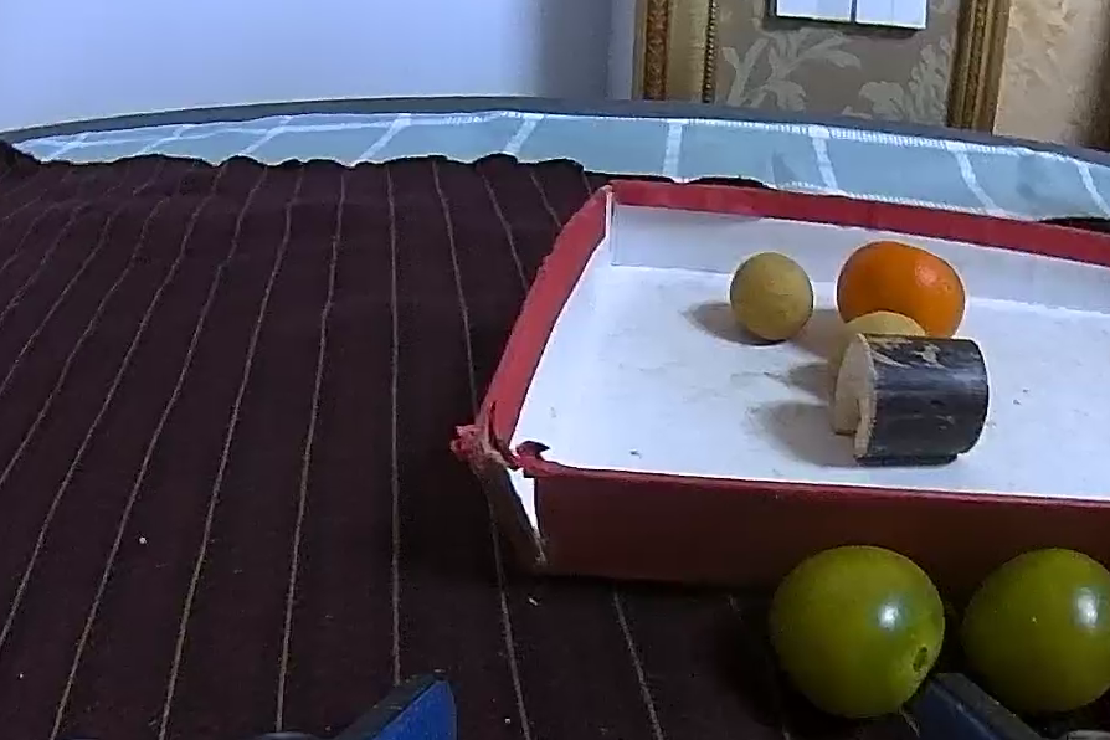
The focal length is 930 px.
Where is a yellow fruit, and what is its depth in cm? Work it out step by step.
Location: (771, 292)
Edge pixels: (740, 265), (802, 327)
Apparent span = sqrt((802 - 740)^2 + (327 - 265)^2) = 88 px
Real span ≈ 2.9 cm
Distance = focal length * real span / apparent span = 930 * 2.9 / 88 = 30.6 cm
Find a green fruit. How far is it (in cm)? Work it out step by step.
Location: (854, 623)
Edge pixels: (797, 687), (917, 567)
Apparent span = sqrt((917 - 797)^2 + (687 - 567)^2) = 170 px
Real span ≈ 3.3 cm
Distance = focal length * real span / apparent span = 930 * 3.3 / 170 = 18.1 cm
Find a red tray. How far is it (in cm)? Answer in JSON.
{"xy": [640, 443], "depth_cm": 25.3}
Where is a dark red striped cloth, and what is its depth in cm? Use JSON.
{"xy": [123, 466], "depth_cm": 23.0}
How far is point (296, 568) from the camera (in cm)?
20.5
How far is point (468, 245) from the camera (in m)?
0.372
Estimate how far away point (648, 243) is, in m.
0.348
